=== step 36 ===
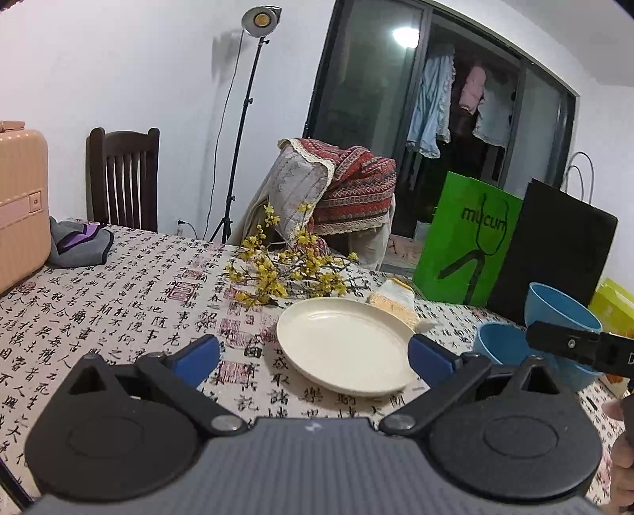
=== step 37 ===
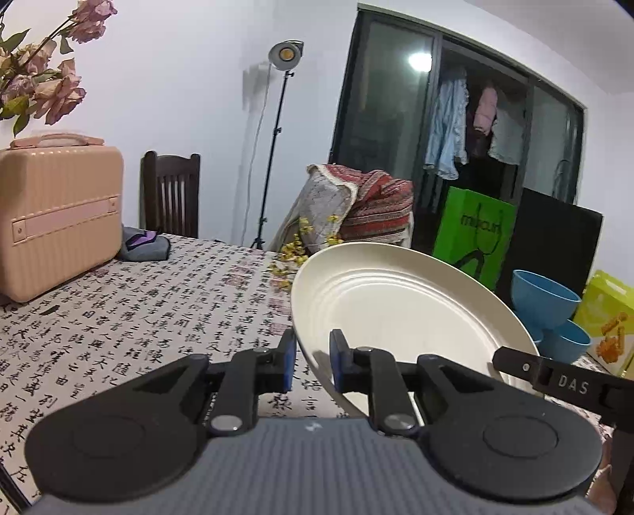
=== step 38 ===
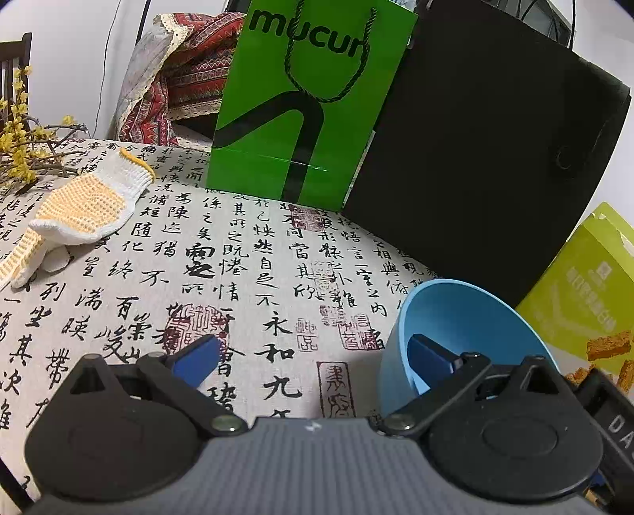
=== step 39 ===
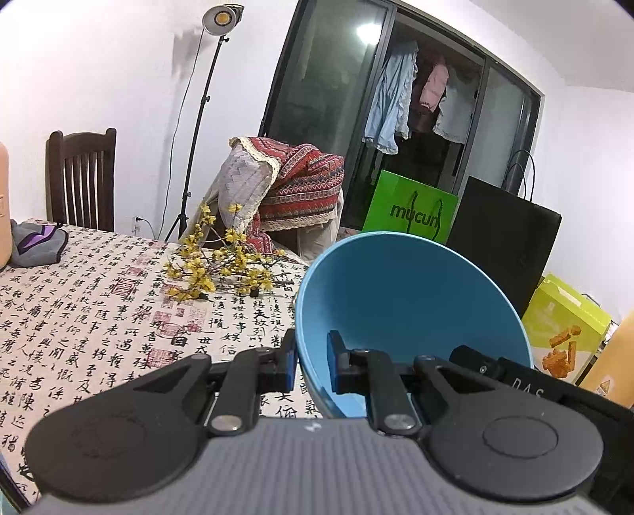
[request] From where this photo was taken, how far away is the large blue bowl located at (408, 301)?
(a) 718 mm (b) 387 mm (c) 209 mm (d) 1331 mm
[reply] c
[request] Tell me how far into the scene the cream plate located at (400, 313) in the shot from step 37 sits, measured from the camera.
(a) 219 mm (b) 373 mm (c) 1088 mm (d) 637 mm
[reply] a
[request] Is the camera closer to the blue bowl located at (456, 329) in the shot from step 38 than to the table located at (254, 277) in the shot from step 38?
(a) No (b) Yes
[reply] b
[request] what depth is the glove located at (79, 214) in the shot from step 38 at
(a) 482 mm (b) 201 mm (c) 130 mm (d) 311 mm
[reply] b
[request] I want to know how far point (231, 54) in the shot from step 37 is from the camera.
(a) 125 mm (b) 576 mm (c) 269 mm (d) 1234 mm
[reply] d
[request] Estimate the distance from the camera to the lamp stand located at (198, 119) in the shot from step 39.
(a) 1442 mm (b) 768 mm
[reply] a
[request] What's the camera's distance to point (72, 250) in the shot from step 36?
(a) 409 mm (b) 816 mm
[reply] a
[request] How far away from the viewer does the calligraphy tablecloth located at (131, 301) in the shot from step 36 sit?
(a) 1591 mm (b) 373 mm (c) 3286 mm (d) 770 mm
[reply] b
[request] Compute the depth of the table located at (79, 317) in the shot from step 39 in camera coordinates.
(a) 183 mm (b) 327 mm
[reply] b
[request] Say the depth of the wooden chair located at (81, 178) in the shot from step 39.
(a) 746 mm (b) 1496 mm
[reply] a
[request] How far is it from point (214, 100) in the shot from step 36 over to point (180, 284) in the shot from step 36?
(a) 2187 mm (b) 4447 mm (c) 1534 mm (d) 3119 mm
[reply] c
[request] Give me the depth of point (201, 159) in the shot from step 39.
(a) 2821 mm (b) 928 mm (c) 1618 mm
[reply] c
